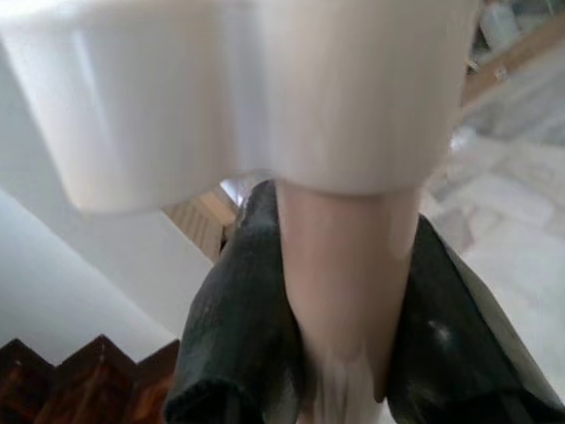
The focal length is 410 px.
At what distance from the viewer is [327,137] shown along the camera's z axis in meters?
0.066

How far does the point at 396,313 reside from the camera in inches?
2.40

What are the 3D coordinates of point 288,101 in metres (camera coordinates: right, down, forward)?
(0.001, -0.018, 0.066)

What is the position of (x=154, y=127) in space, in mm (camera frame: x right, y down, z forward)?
(-21, -14, 65)

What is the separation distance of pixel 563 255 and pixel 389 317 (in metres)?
1.041

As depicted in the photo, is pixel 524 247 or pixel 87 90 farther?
pixel 524 247

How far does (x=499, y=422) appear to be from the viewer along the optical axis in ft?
0.216

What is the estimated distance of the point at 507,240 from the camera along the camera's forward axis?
3.329 ft

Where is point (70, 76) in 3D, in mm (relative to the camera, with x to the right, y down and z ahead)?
(-32, -21, 61)

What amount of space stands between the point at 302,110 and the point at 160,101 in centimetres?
2.3

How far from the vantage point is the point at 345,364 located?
61 millimetres

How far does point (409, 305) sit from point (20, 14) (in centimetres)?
7.1

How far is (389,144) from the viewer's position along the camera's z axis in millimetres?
66

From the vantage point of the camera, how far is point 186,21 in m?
0.061

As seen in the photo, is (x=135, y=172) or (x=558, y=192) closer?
(x=135, y=172)

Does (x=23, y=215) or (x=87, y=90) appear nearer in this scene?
(x=87, y=90)

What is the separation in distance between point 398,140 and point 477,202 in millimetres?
1255

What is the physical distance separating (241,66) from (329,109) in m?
0.016

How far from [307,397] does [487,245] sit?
43.87 inches

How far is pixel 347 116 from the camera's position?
64mm

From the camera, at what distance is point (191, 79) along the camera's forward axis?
0.064 meters
